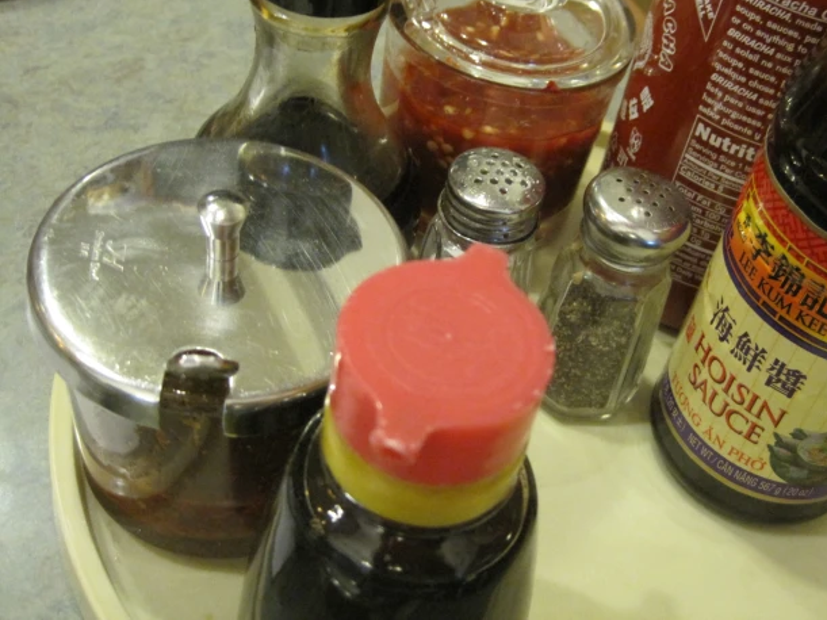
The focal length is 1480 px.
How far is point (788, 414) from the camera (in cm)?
40.8
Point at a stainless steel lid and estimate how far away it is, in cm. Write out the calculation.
Location: (205, 272)
Endpoints: (31, 302), (402, 240)
Span in the image = √((402 - 31)² + (302 - 240)²) = 376 px
Real span ≈ 9.9 cm
Distance = focal length · real span / span in the image = 1480 · 9.9 / 376 = 39.0 cm
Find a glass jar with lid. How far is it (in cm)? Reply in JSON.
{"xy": [504, 56], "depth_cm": 46.1}
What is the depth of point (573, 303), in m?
0.444
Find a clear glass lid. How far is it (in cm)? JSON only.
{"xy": [515, 10], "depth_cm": 47.4}
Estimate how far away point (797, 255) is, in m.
0.384
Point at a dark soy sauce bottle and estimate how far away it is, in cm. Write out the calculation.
Location: (416, 456)
Endpoints: (356, 619), (492, 251)
Span in the image = √((492 - 356)² + (619 - 251)²) = 392 px
Real span ≈ 8.3 cm
Distance = focal length · real span / span in the image = 1480 · 8.3 / 392 = 31.3 cm
